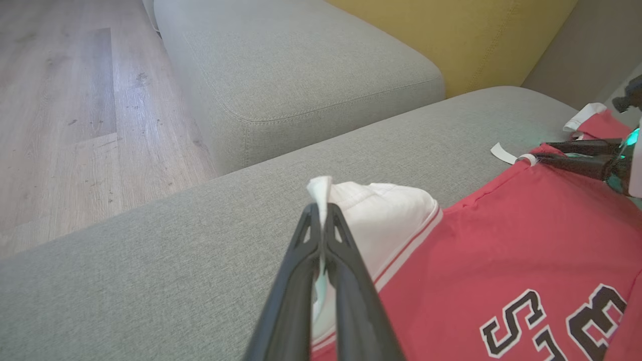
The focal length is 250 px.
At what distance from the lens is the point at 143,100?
98.4 cm

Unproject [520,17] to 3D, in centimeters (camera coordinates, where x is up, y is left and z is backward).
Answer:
(37.5, -43.1, -50.0)

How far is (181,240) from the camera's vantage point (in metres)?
0.219

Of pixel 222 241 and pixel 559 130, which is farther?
pixel 559 130

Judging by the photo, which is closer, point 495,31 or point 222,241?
point 222,241

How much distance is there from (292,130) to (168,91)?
922mm

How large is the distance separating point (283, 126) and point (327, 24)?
413 mm

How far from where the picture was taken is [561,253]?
0.708 ft

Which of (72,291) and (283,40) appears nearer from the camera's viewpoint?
(72,291)

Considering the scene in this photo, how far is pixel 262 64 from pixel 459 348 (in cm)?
52.3

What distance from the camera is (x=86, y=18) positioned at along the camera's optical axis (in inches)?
61.36

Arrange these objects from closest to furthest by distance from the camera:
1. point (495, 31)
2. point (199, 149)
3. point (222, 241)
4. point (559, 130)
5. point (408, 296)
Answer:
point (408, 296) < point (222, 241) < point (559, 130) < point (495, 31) < point (199, 149)

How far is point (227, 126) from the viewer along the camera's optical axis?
0.430 m

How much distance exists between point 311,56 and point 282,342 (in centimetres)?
55.6

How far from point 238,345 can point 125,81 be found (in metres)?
1.364

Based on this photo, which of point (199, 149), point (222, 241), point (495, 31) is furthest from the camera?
point (199, 149)

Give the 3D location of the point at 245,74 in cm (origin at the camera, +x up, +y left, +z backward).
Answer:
(22.1, 14.3, -46.3)

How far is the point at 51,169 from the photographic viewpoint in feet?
2.372

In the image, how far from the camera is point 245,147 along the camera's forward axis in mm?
425

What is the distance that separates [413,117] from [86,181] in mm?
911

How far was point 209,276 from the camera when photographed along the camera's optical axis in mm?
196

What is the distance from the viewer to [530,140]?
0.350m

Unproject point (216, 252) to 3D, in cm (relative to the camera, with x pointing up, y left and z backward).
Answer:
(-5.4, 9.0, -21.1)
